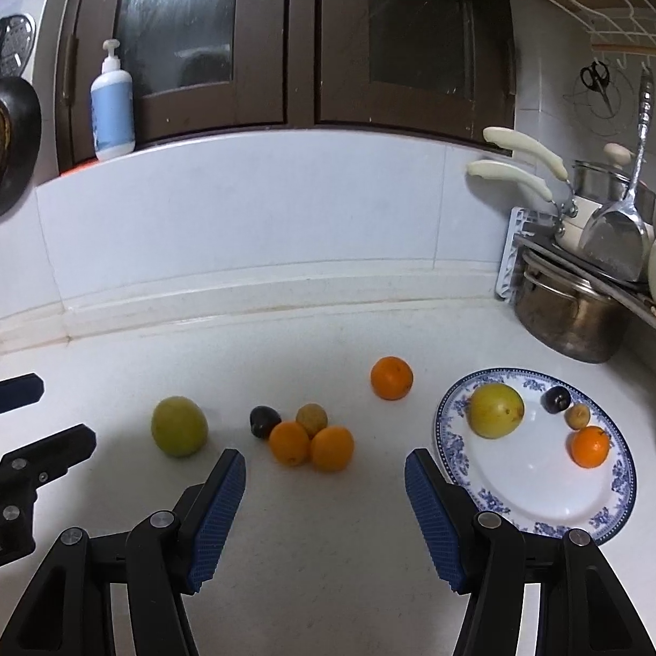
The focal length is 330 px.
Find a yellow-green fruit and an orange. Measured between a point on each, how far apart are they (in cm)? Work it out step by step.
Yellow-green fruit: at (178, 424), depth ≈ 23.0 cm
Orange: at (390, 373), depth ≈ 29.3 cm
Offset across the image ≈ 17.3 cm
Depth offset = 29.3 - 23.0 = 6.3 cm
Total distance = √(offset across the image² + depth offset²) = √(17.3² + 6.3²) = 18.4 cm
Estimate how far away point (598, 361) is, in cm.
35.8
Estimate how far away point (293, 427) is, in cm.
24.4
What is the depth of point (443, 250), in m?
0.460
